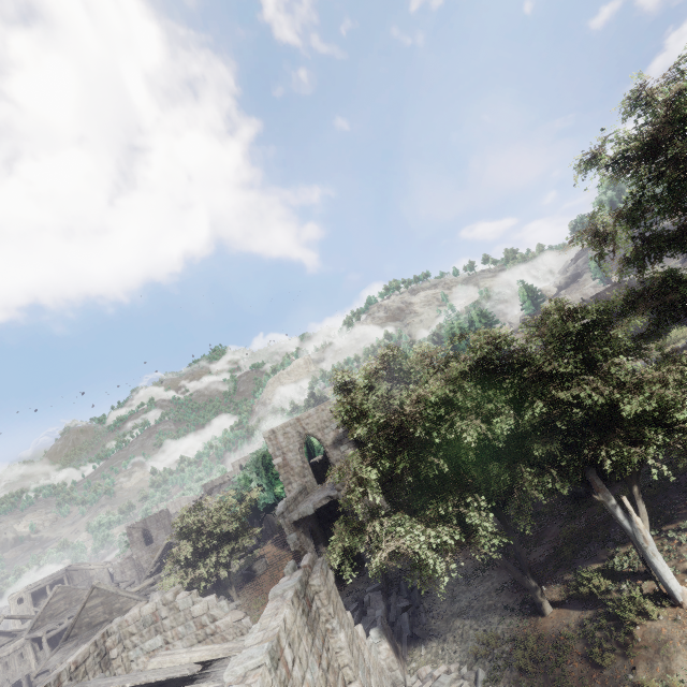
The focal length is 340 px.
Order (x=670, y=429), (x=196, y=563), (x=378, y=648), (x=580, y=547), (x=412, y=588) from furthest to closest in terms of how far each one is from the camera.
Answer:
1. (x=196, y=563)
2. (x=412, y=588)
3. (x=580, y=547)
4. (x=378, y=648)
5. (x=670, y=429)

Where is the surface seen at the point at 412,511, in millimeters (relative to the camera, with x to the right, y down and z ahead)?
(2510, 6090, 12453)

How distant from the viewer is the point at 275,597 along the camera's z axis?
27.9 ft

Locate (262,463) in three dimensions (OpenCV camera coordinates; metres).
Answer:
(-8.52, 12.59, 36.12)

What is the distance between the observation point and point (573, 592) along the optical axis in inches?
457

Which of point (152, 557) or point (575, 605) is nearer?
point (575, 605)

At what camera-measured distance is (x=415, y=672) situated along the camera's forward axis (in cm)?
1273

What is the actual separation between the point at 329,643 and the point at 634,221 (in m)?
15.6

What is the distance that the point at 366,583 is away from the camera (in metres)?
20.2

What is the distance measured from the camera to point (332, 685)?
803 cm

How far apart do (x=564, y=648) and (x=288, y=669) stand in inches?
341

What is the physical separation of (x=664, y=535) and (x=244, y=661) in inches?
514

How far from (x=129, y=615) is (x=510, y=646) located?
14.5 meters

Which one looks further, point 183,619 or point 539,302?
point 539,302

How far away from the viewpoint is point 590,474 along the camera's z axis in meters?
9.44

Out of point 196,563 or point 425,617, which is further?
point 196,563

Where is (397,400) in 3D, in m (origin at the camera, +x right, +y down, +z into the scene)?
(1.87, 1.98, 11.87)

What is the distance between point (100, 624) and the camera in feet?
91.1

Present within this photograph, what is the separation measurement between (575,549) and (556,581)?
158cm

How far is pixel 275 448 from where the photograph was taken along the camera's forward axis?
25359mm

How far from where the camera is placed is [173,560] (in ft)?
76.7

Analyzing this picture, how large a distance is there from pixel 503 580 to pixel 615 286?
106 feet

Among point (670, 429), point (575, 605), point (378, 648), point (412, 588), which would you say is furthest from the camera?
point (412, 588)
